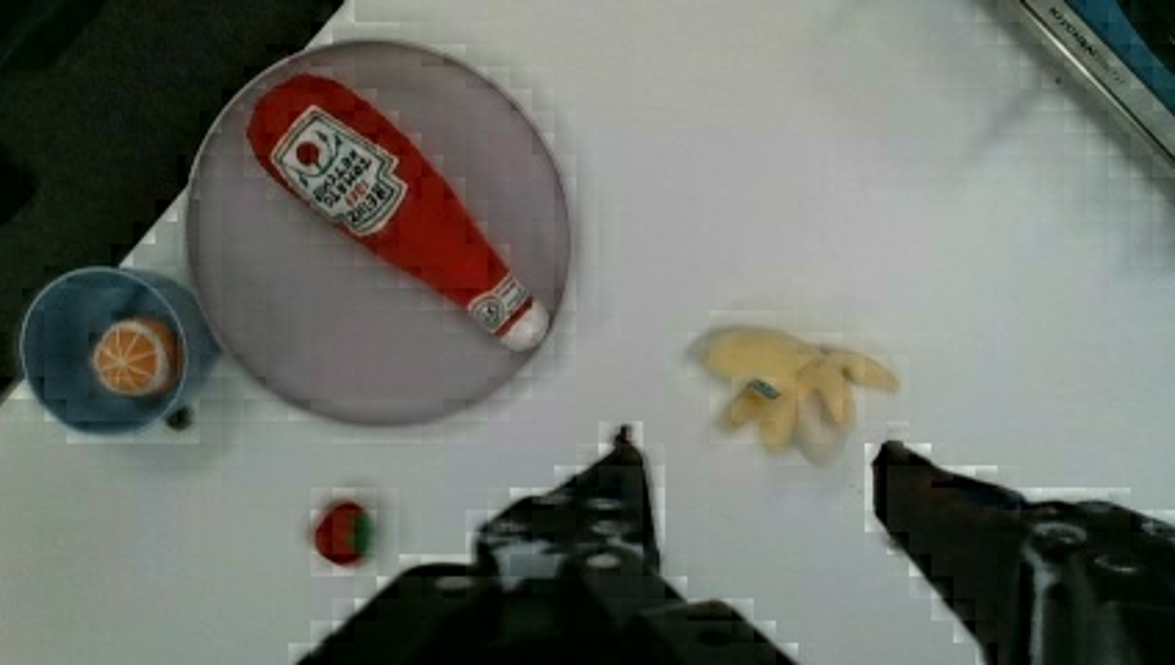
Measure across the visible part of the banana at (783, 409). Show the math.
Real span ≈ 7.8 cm
Endpoints: (772, 451), (803, 338)
Span in pixels = √((803 − 772)² + (451 − 338)²) = 117 px
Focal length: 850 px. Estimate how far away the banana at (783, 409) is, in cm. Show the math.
Distance = focal length × real span ÷ span in pixels = 850 × 7.8 ÷ 117 = 56.7 cm
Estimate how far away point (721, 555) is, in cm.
56.7
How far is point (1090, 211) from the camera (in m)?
0.58
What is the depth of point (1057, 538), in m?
0.12
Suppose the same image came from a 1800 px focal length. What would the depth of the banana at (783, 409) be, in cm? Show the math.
Distance = focal length × real span ÷ span in pixels = 1800 × 7.8 ÷ 117 = 120.0 cm
